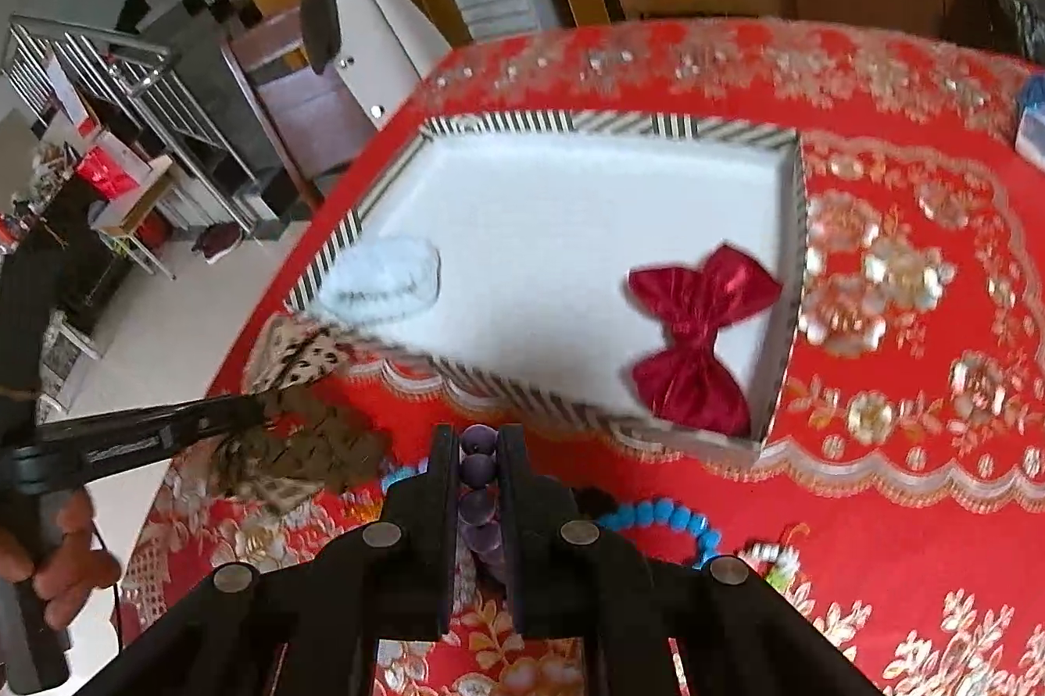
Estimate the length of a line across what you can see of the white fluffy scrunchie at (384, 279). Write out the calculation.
Physical span ≈ 8.4 cm
Opposite edges: (321, 285), (440, 279)
Span in pixels = sqrt((440 - 321)^2 + (285 - 279)^2) = 119 px
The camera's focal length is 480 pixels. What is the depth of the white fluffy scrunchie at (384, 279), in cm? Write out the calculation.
Depth = focal length * physical span / span in pixels = 480 * 8.4 / 119 = 33.9 cm
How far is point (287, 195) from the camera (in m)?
2.17
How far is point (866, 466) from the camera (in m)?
0.17
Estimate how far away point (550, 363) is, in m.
0.27
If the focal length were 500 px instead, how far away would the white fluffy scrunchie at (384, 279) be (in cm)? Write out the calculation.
Depth = focal length * physical span / span in pixels = 500 * 8.4 / 119 = 35.3 cm
